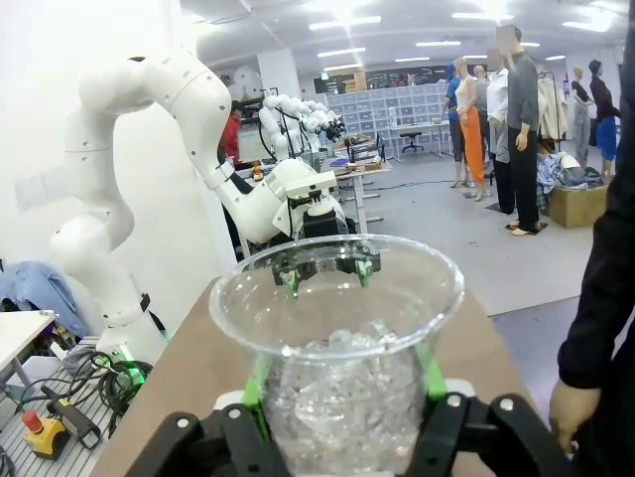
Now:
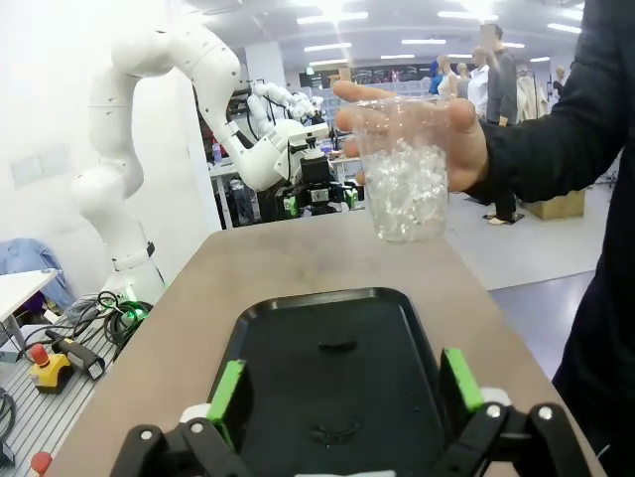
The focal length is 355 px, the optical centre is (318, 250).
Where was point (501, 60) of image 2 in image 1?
[521, 63]
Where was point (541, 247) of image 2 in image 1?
[566, 261]
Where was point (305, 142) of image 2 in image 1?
[308, 195]
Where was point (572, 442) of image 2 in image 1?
on the gripper
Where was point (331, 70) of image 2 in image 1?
[346, 74]
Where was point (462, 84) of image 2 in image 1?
[481, 87]
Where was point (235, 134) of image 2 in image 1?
[229, 178]
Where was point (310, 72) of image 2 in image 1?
[324, 77]
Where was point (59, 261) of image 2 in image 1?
[67, 285]
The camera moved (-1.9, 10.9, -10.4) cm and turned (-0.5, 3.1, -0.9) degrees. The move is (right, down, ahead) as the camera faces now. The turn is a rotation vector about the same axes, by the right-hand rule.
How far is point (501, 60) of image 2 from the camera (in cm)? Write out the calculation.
Match in image 1: (521, 63)
Lens distortion: too large to triangulate
Estimated depth ≈ 233.4 cm
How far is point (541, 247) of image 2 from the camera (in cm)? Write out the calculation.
Match in image 1: (566, 261)
Lens distortion: too large to triangulate
Estimated depth ≈ 235.6 cm
